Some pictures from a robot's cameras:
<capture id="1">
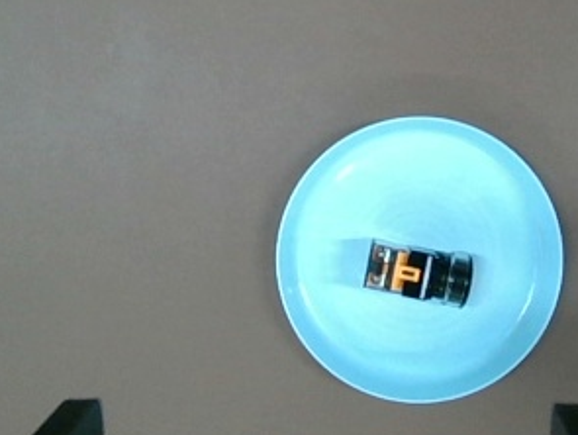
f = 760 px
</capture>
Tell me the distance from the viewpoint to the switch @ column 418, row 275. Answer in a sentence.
The camera is 47.1 centimeters from the switch @ column 418, row 275.

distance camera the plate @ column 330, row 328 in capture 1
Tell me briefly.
51.3 centimeters or so.

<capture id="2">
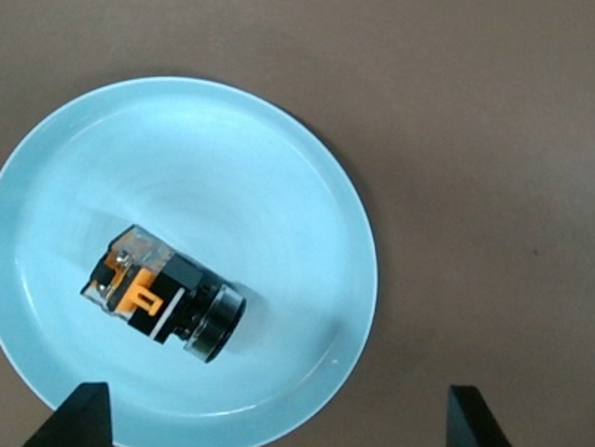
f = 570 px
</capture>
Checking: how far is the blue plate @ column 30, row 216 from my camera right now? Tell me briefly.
Roughly 27.7 centimeters from the viewpoint.

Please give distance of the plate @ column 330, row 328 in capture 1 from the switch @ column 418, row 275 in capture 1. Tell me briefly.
About 7.7 centimeters.

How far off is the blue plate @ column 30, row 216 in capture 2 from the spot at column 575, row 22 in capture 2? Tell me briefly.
Somewhere around 27.0 centimeters.

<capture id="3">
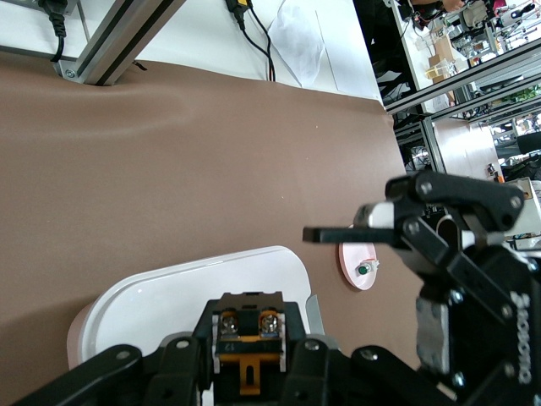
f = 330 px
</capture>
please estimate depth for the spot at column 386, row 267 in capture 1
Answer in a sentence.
I'd say 47.5 centimeters.

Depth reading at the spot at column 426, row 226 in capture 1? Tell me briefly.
Around 50.2 centimeters.

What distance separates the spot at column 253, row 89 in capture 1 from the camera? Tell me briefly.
Somewhere near 51.3 centimeters.

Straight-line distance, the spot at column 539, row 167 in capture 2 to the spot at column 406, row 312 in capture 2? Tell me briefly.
Just about 9.5 centimeters.

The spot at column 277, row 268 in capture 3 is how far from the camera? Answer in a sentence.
The spot at column 277, row 268 in capture 3 sits about 46.6 centimeters away.

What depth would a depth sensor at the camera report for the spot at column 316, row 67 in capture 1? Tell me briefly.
Maybe 50.7 centimeters.

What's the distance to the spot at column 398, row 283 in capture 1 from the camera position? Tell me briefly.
Around 47.3 centimeters.

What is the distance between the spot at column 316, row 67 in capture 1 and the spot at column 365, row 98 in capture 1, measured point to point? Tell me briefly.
3.9 centimeters or so.

